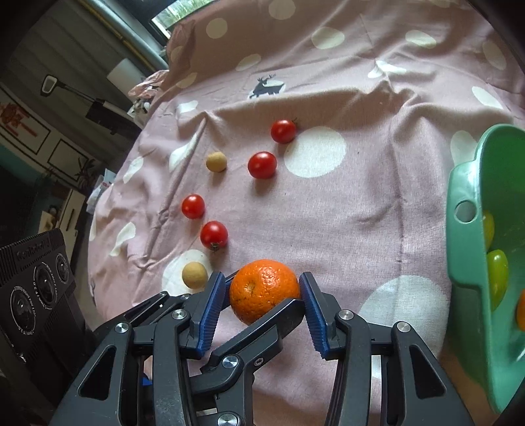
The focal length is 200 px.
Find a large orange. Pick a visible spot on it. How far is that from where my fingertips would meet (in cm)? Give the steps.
Where the fingertips would meet: at (263, 280), depth ≈ 12.9 cm
Large orange: at (263, 283), depth ≈ 10.7 cm
Forward = object depth − fingertip depth = 10.7 − 12.9 = -2.2 cm
Right of the fingertips ≈ 0.0 cm
Down from the fingertips ≈ -0.5 cm
Straight-line distance = √(forward² + right² + down²) = √((-2.2)² + 0.0² + (-0.5)²) = 2.3 cm
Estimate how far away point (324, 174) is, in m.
0.184
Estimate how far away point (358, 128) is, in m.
0.181
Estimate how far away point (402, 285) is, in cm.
10.4
